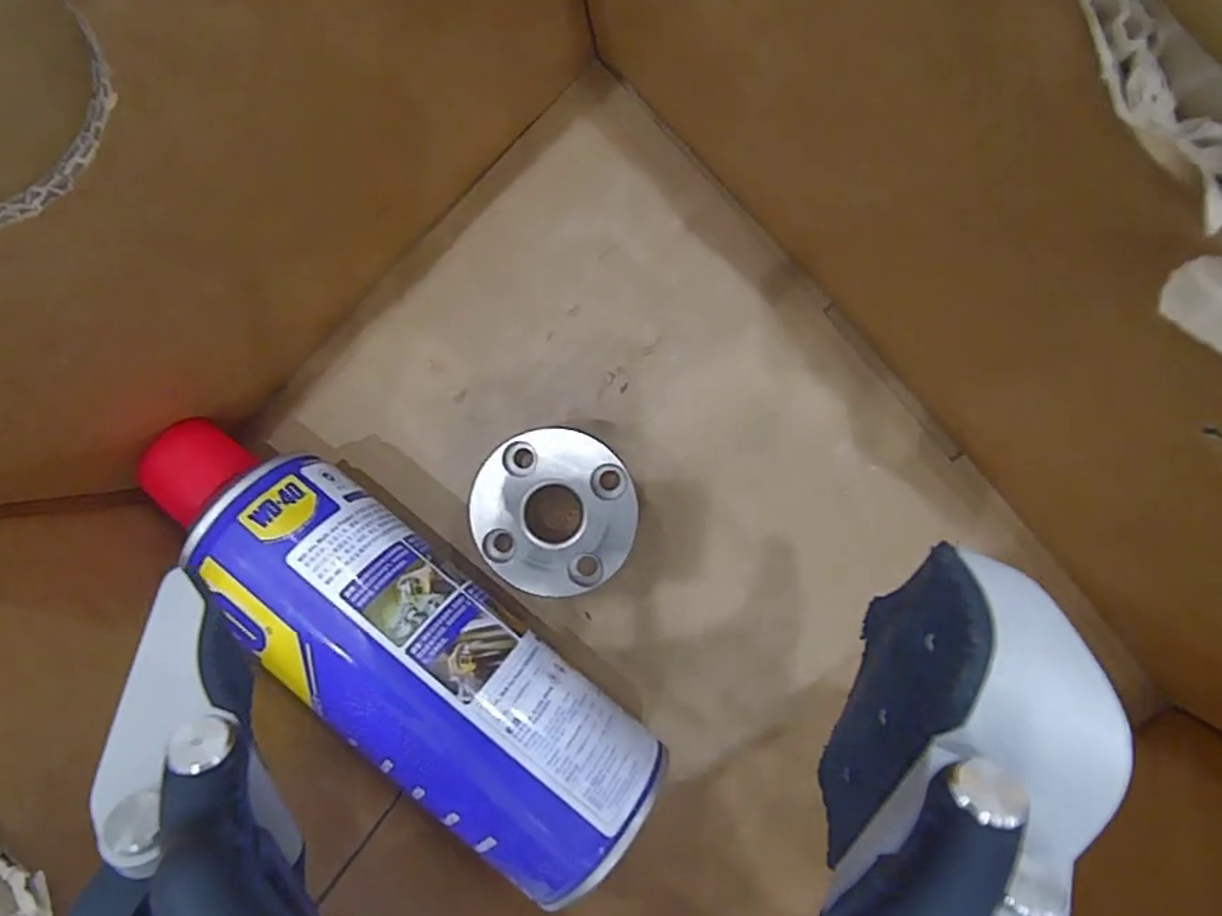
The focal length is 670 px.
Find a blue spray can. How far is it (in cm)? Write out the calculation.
Location: (429, 663)
Edges: (224, 488), (625, 850)
Apparent span = sqrt((625 - 224)^2 + (850 - 488)^2) = 540 px
Physical span ≈ 15.7 cm
Distance from the camera = focal length * physical span / apparent span = 670 * 15.7 / 540 = 19.5 cm
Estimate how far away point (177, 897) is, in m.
0.069
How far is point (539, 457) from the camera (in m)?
0.214
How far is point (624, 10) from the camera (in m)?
0.167
